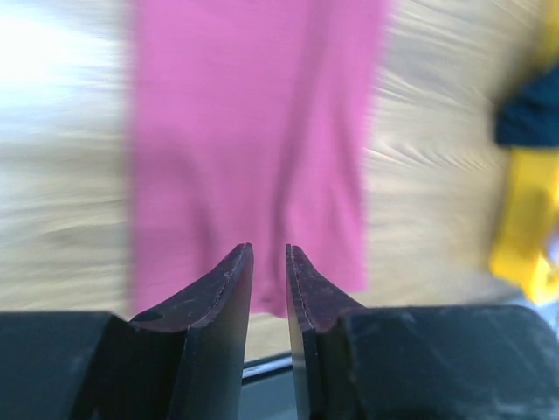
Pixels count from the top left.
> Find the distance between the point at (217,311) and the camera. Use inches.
3.0 inches
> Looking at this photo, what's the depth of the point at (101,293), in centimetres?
20.2 centimetres
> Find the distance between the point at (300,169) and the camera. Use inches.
10.0 inches
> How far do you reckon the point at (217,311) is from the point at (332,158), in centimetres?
21.0 centimetres
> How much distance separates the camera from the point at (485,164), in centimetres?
38.6 centimetres
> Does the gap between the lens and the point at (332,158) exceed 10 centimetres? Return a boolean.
True
